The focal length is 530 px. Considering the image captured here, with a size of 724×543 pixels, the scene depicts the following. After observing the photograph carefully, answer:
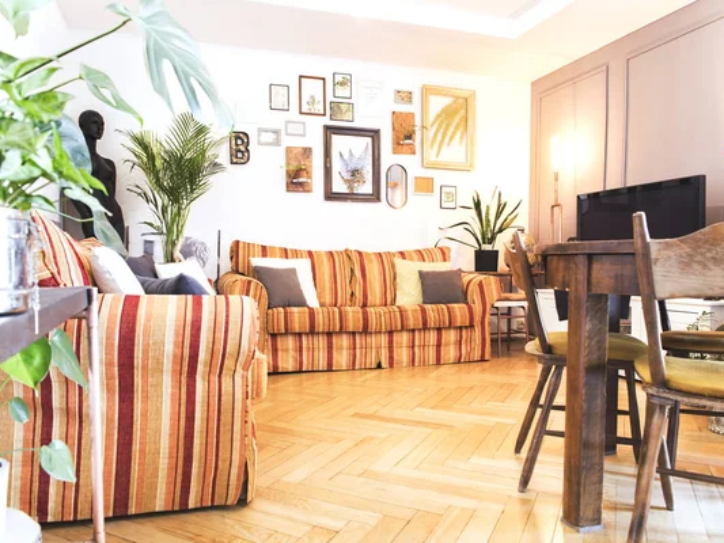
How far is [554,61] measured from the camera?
504 cm

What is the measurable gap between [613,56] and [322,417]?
3910 mm

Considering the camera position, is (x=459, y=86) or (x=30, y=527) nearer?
(x=30, y=527)

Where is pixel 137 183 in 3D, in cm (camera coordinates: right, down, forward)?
(-188, -73, 440)

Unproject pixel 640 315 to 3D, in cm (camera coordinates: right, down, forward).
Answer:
(183, 29, 356)

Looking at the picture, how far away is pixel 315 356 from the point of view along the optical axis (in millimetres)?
3809

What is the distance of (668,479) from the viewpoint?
167 centimetres

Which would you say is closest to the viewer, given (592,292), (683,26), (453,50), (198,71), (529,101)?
(198,71)

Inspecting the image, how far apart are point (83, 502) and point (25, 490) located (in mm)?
159

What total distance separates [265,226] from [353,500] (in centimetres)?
333

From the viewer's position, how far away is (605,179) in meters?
4.63

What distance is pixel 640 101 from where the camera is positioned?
427 centimetres

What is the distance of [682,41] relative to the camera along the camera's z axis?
3893mm

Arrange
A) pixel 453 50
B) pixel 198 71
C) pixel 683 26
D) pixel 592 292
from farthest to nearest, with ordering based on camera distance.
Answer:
pixel 453 50 → pixel 683 26 → pixel 592 292 → pixel 198 71

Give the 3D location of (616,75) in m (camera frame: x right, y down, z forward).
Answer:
(2.11, -1.63, 4.51)

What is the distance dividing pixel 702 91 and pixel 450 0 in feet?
6.25

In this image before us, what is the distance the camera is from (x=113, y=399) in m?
1.52

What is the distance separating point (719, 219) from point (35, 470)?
4.03m

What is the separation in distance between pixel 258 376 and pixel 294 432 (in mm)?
430

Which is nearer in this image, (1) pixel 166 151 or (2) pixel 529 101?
(1) pixel 166 151

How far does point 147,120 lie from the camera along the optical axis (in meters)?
4.35

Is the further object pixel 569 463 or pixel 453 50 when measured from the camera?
pixel 453 50

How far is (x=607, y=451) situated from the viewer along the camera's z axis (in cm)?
219
